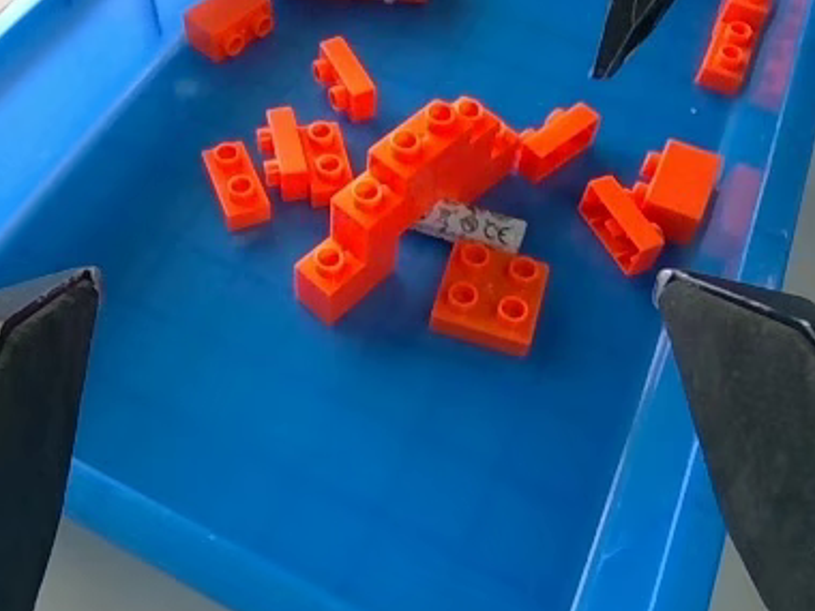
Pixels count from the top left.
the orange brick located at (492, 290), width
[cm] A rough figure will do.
3 cm.

